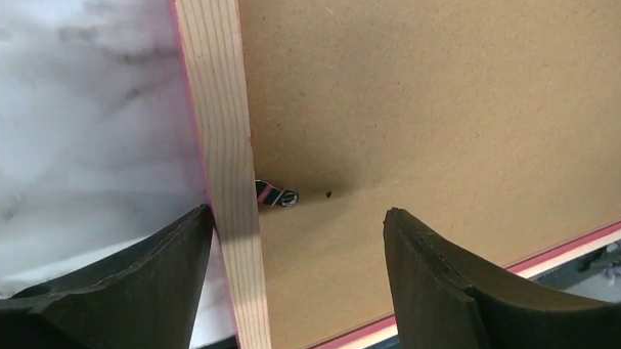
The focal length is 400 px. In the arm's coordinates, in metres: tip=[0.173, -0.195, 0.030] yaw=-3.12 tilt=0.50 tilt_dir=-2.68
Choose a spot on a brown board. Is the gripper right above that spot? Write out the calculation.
Brown board: pixel (444, 68)
Where the gripper would land: (287, 196)
Error right in the image ≈ 0.067 m
Error up in the image ≈ 0.041 m
Image right, in the arm's axes = (cos(yaw), sin(yaw)) = (cos(-3.12), sin(-3.12)) = (-1.000, -0.022)
Image up, in the arm's axes = (-sin(yaw), cos(yaw)) = (0.022, -1.000)
Move = error right * image right + error up * image up = 0.067 * (-1.000, -0.022) + 0.041 * (0.022, -1.000) = (-0.066, -0.042) m
Target = tip + move = (0.173, -0.195) + (-0.066, -0.042) = (0.107, -0.237) m
Distance to move = sqrt((-0.066)^2 + (-0.042)^2) = 0.078 m
Lined up (within 0.02 m)? 0.078 >= 0.02, so no
